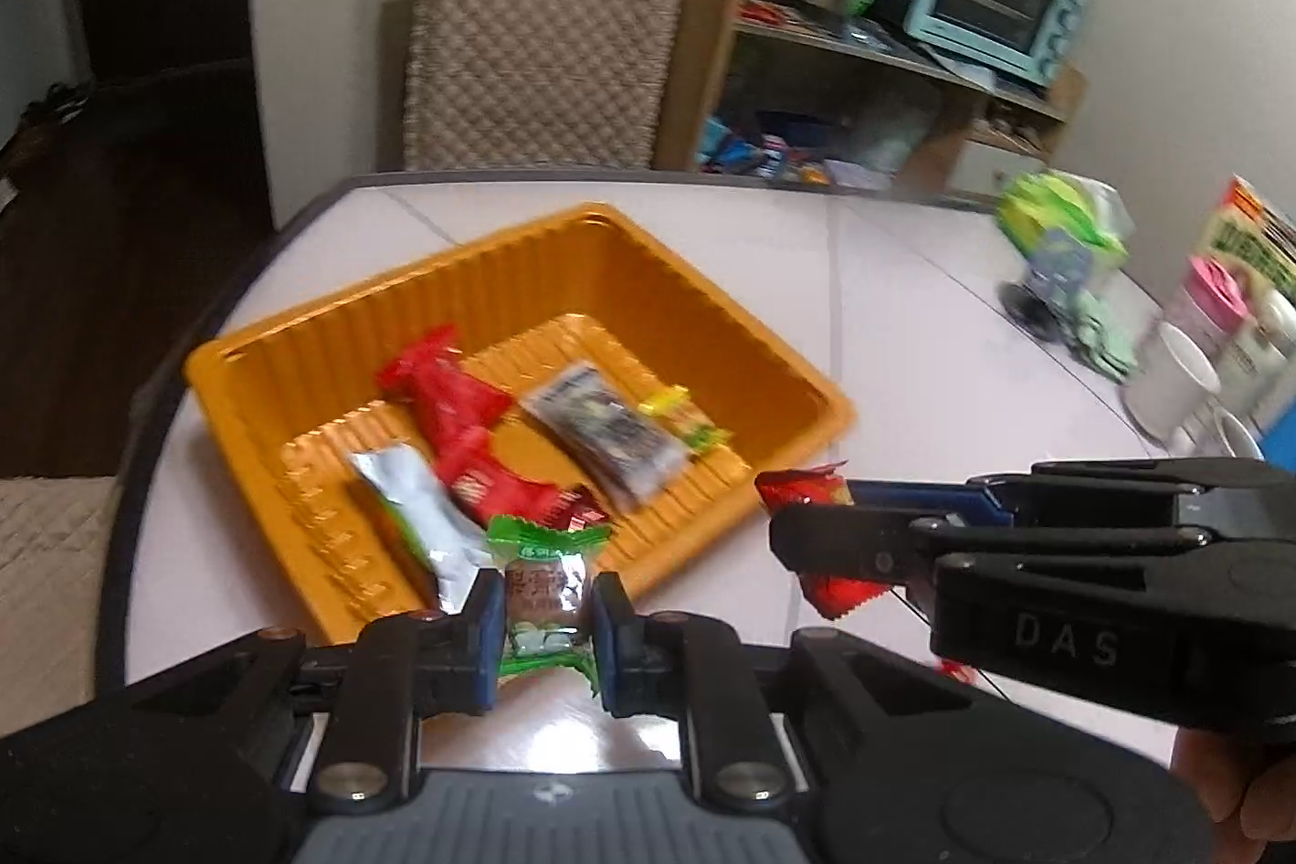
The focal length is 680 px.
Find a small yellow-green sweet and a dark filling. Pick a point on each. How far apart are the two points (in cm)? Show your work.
Small yellow-green sweet: pixel (682, 416), depth ≈ 38.6 cm
Dark filling: pixel (605, 437), depth ≈ 35.4 cm
Difference across the image ≈ 4.8 cm
Depth difference = 38.6 - 35.4 = 3.2 cm
Straight-line distance = √(difference across the image² + depth difference²) = √(4.8² + 3.2²) = 5.8 cm
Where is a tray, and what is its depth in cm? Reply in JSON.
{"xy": [806, 382], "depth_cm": 34.4}
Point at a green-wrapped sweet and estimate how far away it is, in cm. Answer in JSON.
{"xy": [542, 573], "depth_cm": 15.1}
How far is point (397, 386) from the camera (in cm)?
37.1
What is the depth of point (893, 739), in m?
0.062
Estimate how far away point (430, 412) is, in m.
0.356
